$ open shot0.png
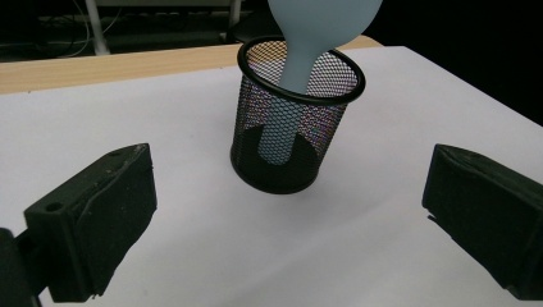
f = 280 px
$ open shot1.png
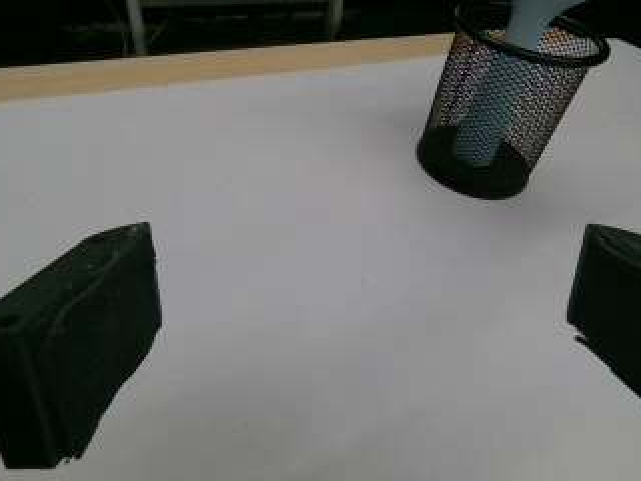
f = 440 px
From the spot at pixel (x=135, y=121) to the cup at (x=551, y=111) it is 10.7 inches.
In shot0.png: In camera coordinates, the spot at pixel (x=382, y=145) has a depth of 12.1 inches.
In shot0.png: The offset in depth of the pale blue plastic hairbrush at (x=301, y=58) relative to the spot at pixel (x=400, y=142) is -5.3 inches.
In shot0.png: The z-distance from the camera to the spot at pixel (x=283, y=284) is 7.2 inches.
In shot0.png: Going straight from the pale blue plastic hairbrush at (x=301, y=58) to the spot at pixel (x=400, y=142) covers 7.6 inches.
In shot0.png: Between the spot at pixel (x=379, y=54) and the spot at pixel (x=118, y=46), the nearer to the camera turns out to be the spot at pixel (x=379, y=54).
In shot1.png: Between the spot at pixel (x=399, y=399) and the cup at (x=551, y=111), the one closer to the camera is the spot at pixel (x=399, y=399).
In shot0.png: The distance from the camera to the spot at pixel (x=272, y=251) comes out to 7.8 inches.
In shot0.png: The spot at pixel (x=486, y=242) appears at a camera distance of 2.8 inches.
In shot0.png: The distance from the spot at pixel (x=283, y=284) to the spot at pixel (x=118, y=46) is 68.2 inches.
